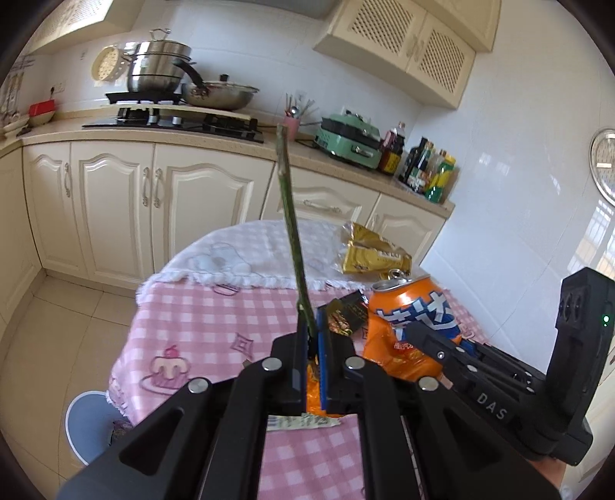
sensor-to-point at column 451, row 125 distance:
95.7 cm
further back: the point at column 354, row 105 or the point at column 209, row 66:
The point at column 354, row 105
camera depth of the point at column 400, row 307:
17.2 cm
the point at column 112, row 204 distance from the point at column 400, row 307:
95.9 cm
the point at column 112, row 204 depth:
63.7 cm
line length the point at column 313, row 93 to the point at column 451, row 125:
76.5 cm
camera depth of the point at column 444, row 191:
99.8 cm
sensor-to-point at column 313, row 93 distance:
104.8 cm
